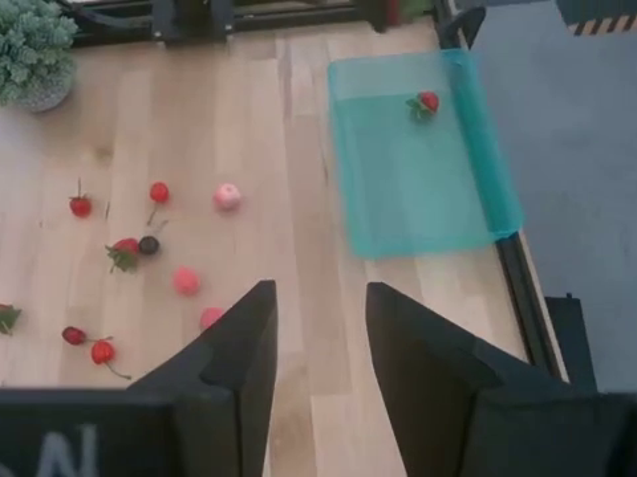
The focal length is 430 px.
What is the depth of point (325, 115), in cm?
59.9
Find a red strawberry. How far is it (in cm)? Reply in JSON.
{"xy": [122, 252], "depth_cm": 50.9}
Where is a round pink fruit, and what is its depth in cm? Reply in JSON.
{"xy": [226, 198], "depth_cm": 53.3}
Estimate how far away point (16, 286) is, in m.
0.525
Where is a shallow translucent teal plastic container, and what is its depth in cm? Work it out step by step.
Pixel: (426, 187)
Opposite edges: (339, 164), (496, 141)
Span in pixels = √((496 − 339)² + (164 − 141)²) = 159 px
True span ≈ 19.2 cm
Distance = focal length × true span ÷ span in pixels = 430 × 19.2 ÷ 159 = 51.9 cm
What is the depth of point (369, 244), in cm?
52.6
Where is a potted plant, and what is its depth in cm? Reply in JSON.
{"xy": [13, 33], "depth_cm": 50.5}
